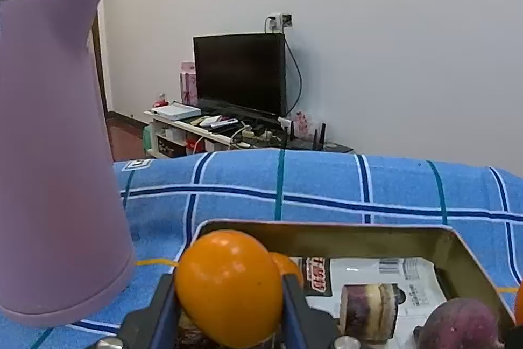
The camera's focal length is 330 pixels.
**If columns are counted from the image's left edge, is the tall pink cylinder at (9, 76)'s column number minus the smooth orange fruit at (227, 275)'s positive or negative?**
negative

**Zoomed in at the top of this image and scrolling down, which of the smooth orange fruit at (227, 275) or the tall pink cylinder at (9, 76) comes into view first?**
the tall pink cylinder

**If this image were a map with north pointing up, which of the tall pink cylinder at (9, 76) or the smooth orange fruit at (227, 275) would lie further north?**
the tall pink cylinder

**Looking at the front of a transparency of this image, is the tall pink cylinder at (9, 76) on the left or right of the smooth orange fruit at (227, 275)?**
left

